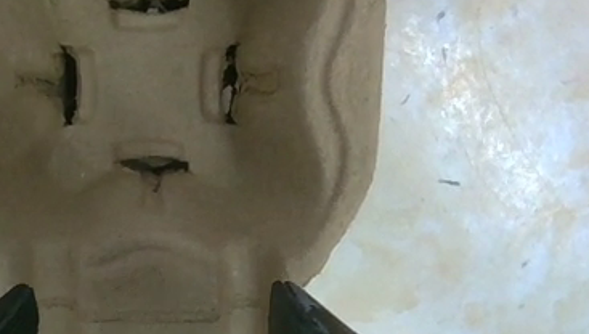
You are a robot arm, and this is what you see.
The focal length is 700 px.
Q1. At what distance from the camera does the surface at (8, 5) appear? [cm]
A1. 15.5

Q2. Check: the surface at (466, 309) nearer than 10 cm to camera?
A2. No

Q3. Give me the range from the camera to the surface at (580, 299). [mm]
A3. 267

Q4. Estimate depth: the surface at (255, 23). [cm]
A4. 18.0

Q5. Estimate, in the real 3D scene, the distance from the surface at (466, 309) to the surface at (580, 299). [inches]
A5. 1.6

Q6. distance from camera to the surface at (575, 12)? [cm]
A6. 25.7

